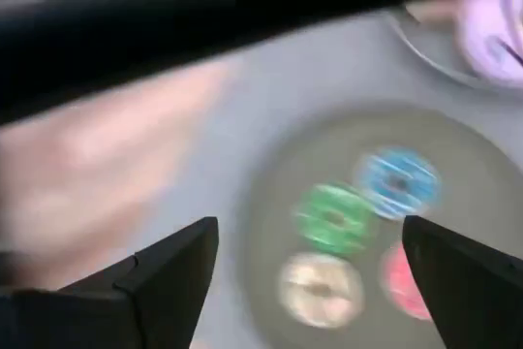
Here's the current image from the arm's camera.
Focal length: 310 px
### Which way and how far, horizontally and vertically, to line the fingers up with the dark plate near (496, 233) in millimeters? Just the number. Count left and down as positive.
(-127, +47)

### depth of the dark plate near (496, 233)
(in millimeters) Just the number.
201

